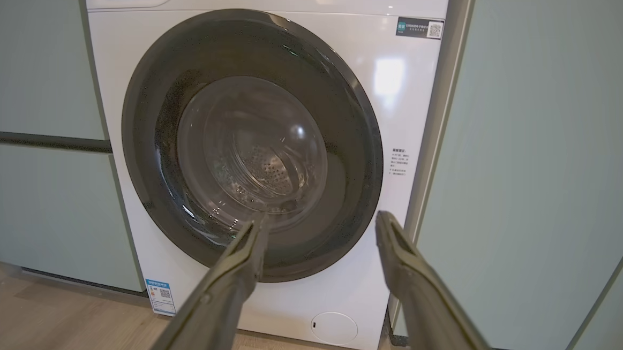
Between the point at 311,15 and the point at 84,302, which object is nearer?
the point at 311,15

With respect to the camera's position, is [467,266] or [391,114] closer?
[391,114]

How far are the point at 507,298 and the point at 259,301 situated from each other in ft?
1.81

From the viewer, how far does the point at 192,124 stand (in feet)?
1.68

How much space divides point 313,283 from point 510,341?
484mm

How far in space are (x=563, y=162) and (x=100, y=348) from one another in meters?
1.09

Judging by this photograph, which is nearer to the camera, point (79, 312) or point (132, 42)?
point (132, 42)

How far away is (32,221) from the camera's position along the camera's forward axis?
0.69 metres

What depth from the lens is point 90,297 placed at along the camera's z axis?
79.5 centimetres

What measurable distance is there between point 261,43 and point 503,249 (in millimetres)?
590

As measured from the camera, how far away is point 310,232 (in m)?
0.51

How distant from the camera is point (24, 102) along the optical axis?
0.56 meters

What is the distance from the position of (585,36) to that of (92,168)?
0.96 m

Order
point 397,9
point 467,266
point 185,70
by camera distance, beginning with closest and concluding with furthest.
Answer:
1. point 397,9
2. point 185,70
3. point 467,266

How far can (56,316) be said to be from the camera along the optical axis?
0.72m

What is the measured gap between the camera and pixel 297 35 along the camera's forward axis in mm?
404

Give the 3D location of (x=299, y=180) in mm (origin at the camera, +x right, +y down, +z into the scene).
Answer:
(-25, 10, 520)

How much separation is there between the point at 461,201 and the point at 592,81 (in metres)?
0.28

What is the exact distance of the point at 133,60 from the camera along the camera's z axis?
0.48m

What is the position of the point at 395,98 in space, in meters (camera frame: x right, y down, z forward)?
(0.138, -0.126, 0.434)

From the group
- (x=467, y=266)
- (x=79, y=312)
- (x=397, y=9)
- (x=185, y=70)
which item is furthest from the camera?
(x=79, y=312)

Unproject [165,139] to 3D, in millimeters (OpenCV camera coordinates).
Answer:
(-283, -69, 515)

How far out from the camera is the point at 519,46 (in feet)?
1.29
